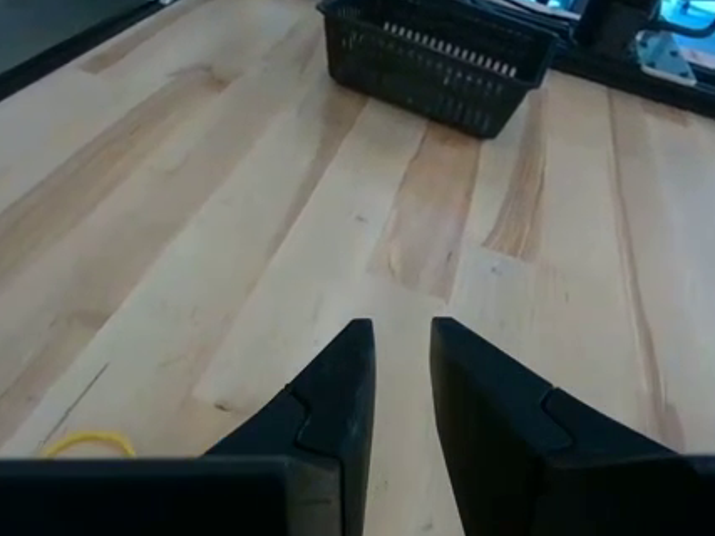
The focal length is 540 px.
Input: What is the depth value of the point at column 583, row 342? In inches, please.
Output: 10.5 inches
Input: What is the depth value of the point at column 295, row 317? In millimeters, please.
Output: 246 millimeters
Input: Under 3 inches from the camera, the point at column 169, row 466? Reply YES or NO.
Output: YES
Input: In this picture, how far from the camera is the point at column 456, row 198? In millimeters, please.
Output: 331 millimeters
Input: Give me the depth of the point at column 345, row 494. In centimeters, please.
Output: 6.6 centimeters
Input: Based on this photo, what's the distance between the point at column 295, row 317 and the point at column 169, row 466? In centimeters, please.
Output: 20.9 centimeters
